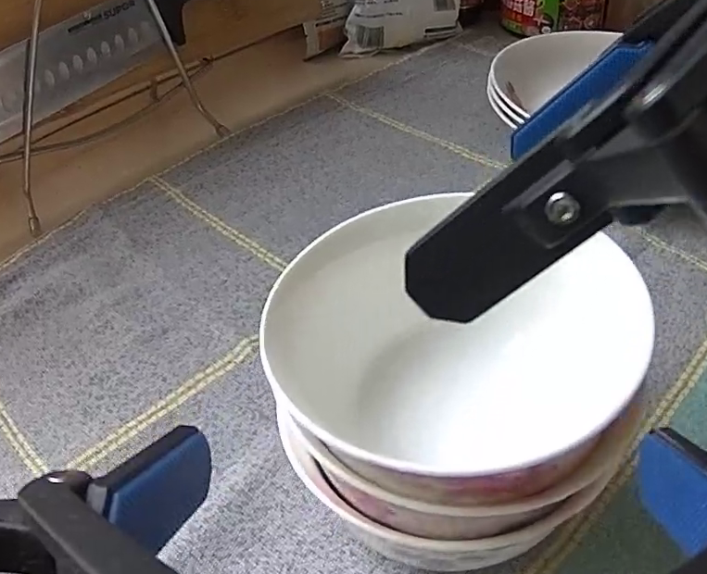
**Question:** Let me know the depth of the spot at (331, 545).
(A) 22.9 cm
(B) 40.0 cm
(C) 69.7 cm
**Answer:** A

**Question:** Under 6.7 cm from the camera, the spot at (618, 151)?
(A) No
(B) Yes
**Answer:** A

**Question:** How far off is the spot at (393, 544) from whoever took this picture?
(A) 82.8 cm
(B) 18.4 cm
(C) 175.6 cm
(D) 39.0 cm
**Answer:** B

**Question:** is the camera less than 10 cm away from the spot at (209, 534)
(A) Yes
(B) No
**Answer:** B

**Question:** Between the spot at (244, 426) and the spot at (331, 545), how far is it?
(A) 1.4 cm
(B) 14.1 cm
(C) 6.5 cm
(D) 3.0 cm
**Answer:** C

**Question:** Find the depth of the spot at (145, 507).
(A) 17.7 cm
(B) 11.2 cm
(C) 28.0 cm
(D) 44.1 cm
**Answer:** B

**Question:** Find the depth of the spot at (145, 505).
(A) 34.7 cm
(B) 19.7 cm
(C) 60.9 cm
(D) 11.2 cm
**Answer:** D

